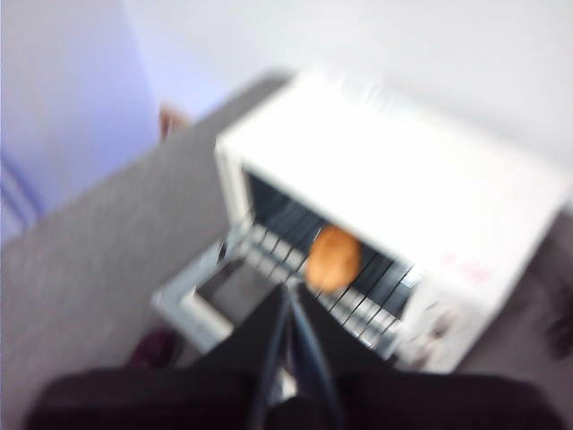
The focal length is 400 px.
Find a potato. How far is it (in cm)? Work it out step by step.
Position in the image: (333, 257)
Endpoints: (309, 252), (359, 269)
Span in the image = √((359 - 309)² + (269 - 252)²) = 53 px
Actual span ≈ 6.3 cm
Depth = focal length · actual span / span in the image = 400 · 6.3 / 53 = 47.5 cm
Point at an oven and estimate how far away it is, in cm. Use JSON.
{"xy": [403, 197], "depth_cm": 43.8}
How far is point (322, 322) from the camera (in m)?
0.100
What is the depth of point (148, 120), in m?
1.554
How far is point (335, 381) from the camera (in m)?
0.073
